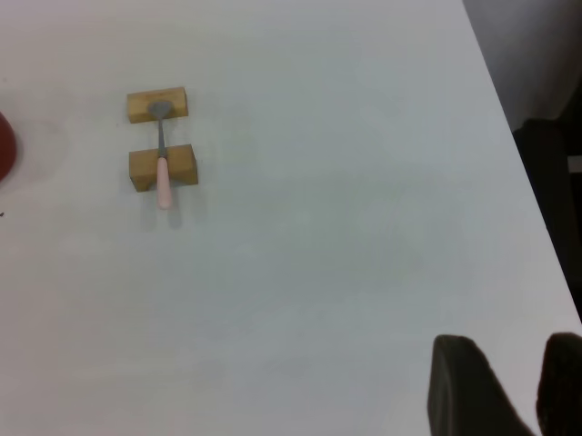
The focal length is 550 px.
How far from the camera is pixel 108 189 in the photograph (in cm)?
54.7

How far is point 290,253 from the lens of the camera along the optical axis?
0.509 metres

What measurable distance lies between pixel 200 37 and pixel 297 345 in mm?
380

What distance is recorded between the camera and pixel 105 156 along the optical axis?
56.5cm

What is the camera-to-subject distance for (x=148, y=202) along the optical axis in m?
0.539

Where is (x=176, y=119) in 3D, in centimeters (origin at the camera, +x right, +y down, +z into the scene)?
(-11.6, -10.9, 58.7)

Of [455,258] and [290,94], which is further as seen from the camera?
[290,94]

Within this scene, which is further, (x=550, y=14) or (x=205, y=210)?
(x=550, y=14)

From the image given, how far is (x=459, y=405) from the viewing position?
93 millimetres

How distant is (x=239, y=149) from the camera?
22.35 inches

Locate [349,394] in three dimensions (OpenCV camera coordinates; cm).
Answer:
(5.1, 13.9, 44.7)

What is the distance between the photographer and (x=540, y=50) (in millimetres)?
939

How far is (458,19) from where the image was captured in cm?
65.2

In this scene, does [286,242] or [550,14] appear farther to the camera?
[550,14]

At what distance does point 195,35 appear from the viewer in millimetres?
646

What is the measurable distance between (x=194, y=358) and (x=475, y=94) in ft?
1.306

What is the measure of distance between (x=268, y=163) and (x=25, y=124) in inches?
10.28

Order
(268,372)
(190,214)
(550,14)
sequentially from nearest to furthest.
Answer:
(268,372) → (190,214) → (550,14)

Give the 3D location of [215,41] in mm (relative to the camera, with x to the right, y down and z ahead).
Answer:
(-82, -210, 641)

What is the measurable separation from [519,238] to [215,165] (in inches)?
11.73

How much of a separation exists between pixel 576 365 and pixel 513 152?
488 millimetres

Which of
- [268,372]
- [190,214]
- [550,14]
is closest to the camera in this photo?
[268,372]

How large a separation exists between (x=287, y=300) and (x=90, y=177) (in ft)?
0.774
